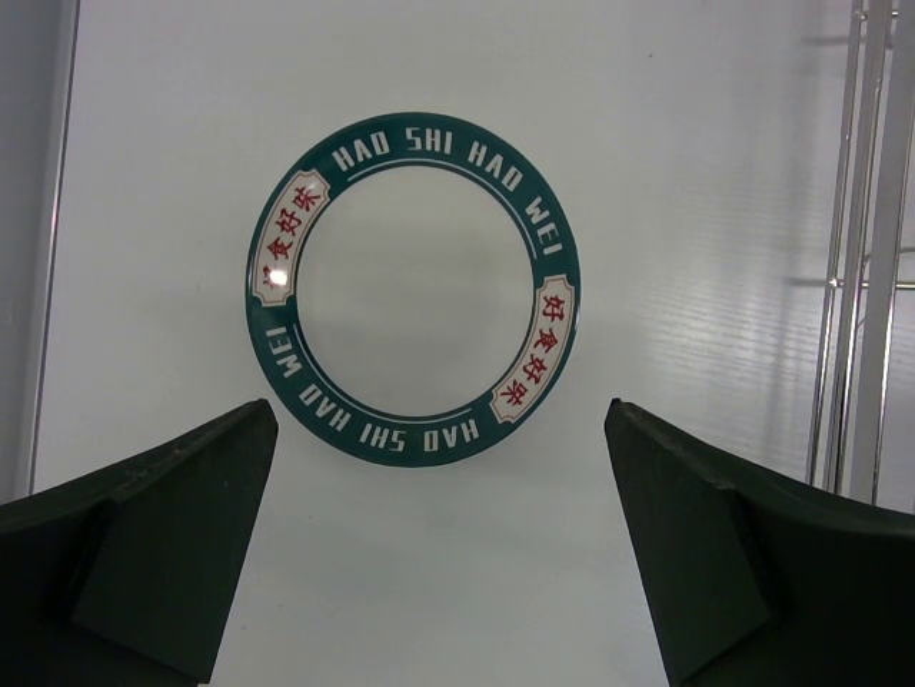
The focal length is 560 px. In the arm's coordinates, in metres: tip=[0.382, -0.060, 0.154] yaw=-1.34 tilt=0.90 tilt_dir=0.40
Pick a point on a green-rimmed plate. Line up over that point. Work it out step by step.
Green-rimmed plate: pixel (413, 286)
Where the gripper would land: (507, 382)
Offset right in the image: about -0.050 m
Offset up in the image: about 0.051 m
Image right, in the arm's axes = (cos(yaw), sin(yaw)) = (cos(-1.34), sin(-1.34)) = (0.229, -0.973)
Image up, in the arm's axes = (-sin(yaw), cos(yaw)) = (0.973, 0.229)
Move = offset right * image right + offset up * image up = -0.050 * (0.229, -0.973) + 0.051 * (0.973, 0.229) = (0.038, 0.060) m
Target = tip + move = (0.382, -0.060) + (0.038, 0.060) = (0.420, 0.000) m
Distance to move = sqrt(0.038^2 + 0.060^2) = 0.071 m
Lined up already (within 0.02 m)? 0.071 >= 0.02, so no
